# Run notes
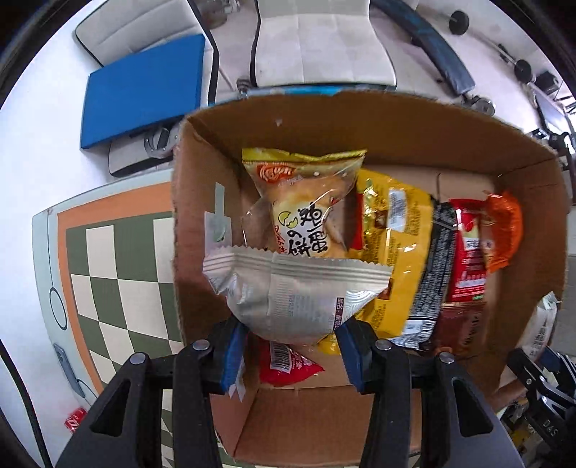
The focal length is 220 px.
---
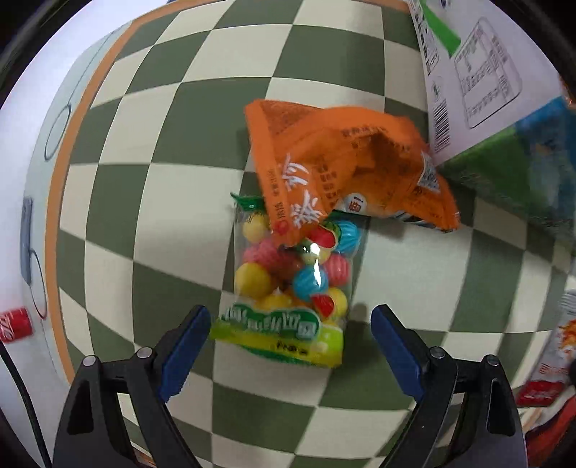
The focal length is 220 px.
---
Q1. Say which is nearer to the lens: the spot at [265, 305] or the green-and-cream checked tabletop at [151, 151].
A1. spot at [265, 305]

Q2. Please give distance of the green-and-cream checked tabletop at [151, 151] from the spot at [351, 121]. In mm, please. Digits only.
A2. 143

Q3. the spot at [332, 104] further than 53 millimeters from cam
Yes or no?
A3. yes

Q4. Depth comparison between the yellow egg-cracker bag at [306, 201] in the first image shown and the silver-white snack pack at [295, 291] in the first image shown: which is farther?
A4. yellow egg-cracker bag

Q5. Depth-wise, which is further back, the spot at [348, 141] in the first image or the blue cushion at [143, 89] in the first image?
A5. blue cushion at [143, 89] in the first image

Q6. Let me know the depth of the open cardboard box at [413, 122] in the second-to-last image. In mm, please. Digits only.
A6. 106

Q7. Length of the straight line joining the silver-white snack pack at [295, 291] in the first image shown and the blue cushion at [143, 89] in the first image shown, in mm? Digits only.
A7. 697

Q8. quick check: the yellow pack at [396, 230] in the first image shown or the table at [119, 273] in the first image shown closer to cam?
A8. yellow pack

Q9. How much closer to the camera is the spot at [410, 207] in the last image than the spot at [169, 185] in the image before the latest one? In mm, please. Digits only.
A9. 118

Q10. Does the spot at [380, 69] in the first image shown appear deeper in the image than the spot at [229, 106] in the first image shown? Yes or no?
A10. yes

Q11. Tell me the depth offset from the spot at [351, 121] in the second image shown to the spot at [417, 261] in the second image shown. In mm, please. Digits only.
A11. 33

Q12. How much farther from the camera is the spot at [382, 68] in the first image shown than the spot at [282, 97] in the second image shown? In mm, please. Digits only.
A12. 329

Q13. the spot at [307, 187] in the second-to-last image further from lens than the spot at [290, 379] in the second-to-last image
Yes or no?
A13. no

